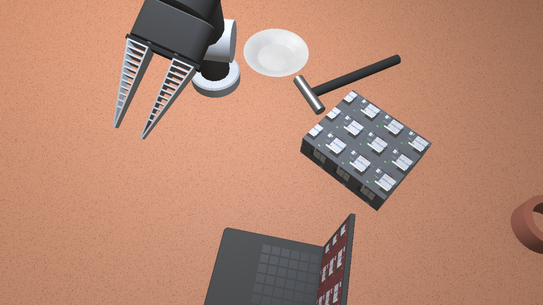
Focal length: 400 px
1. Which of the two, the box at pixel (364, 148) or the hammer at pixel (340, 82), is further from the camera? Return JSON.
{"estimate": "hammer"}
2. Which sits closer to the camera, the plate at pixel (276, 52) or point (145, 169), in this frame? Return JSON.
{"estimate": "point (145, 169)"}
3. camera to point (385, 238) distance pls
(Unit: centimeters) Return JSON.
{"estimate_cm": 81.9}
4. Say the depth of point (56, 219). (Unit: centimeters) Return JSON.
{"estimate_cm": 81.7}
